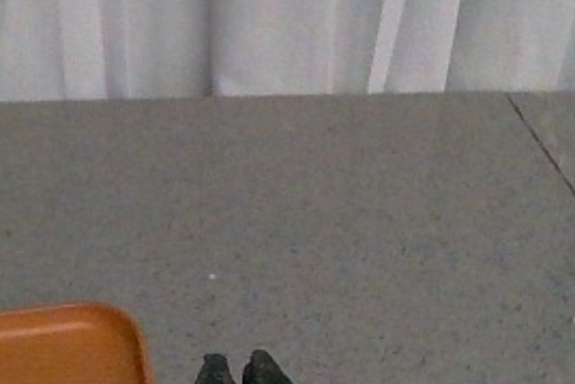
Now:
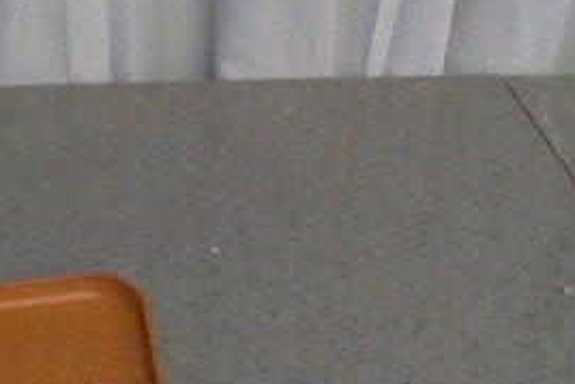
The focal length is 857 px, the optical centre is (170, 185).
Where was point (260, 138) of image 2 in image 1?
[259, 158]
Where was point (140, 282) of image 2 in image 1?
[135, 311]
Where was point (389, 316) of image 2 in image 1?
[392, 347]
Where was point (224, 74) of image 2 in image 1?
[221, 90]
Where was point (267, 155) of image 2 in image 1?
[265, 176]
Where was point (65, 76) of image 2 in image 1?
[60, 92]
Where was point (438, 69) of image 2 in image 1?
[441, 86]
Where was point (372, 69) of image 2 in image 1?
[373, 86]
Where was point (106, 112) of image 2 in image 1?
[101, 130]
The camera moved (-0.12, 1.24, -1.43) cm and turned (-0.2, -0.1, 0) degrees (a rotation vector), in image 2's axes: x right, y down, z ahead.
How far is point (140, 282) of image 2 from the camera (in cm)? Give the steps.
Match in image 1: (135, 311)
Lens distortion: small
Corrected for the turn = (135, 311) rotated by (0.2, 0.1, 0) degrees = (137, 308)
Disparity in y = 308 - 282 = 26 px
Pixels from centre = 308 - 185 = 123 px
Depth = (focal length × move down - pixels from centre × move ahead) / disparity = (857 × 1.24 - 123 × (-1.43)) / 26 = (1062.68 - (-175.89)) / 26 = 1238.57 / 26 = 47.6 cm
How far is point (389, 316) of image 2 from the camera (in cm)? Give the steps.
Match in image 1: (392, 347)
Lens distortion: small
Corrected for the turn = (392, 347) rotated by (0.2, 0.1, 0) degrees = (393, 344)
Disparity in y = 344 - 316 = 28 px
Pixels from centre = 344 - 185 = 159 px
Depth = (focal length × move down - pixels from centre × move ahead) / disparity = (857 × 1.24 - 159 × (-1.43)) / 28 = (1062.68 - (-227.37)) / 28 = 1290.05 / 28 = 46.1 cm
